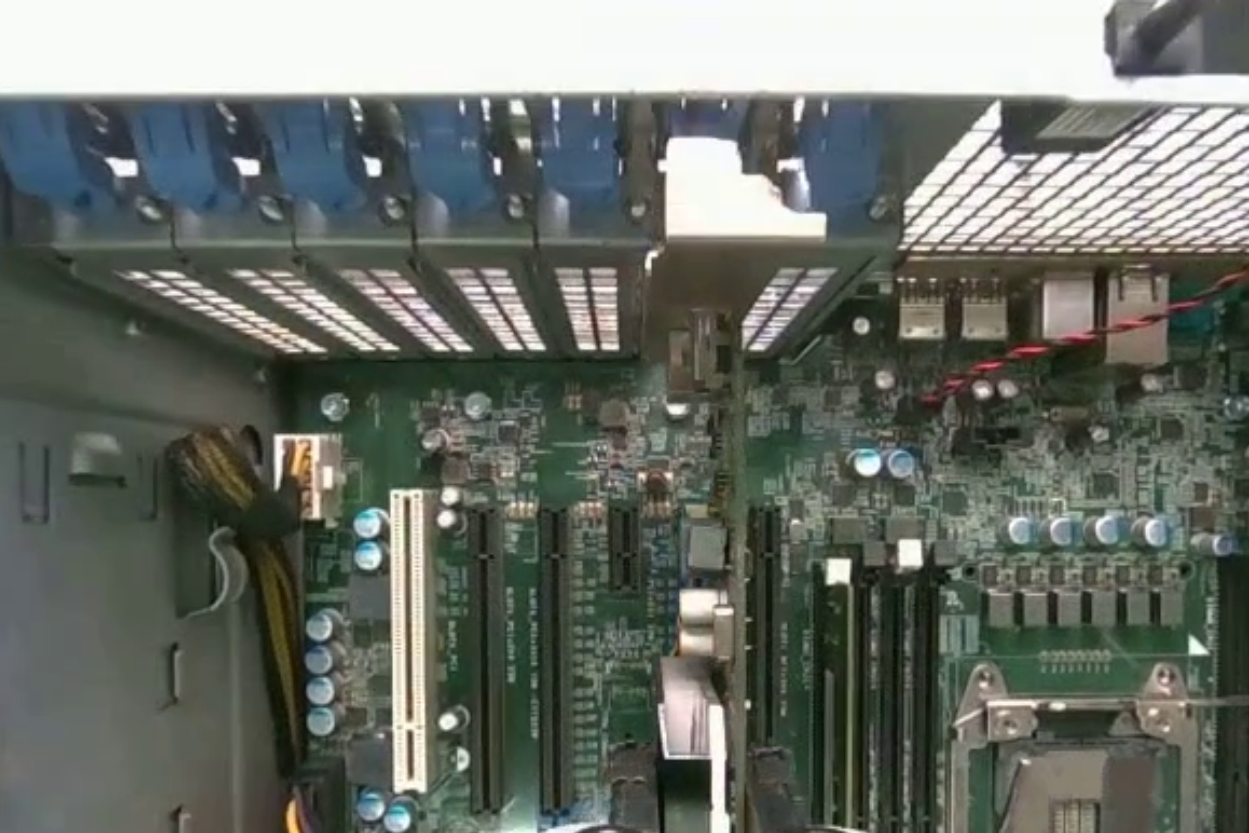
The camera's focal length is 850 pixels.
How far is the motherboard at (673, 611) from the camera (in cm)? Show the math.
Actual size ≈ 27.2 cm
Endpoints: (308, 614), (1219, 608)
Size in pixels = √((1219 − 308)² + (614 − 608)²) = 911 px
Depth = focal length × actual size / size in pixels = 850 × 27.2 / 911 = 25.4 cm
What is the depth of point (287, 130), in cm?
12.4
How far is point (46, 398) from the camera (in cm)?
15.0
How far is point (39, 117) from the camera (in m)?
0.121
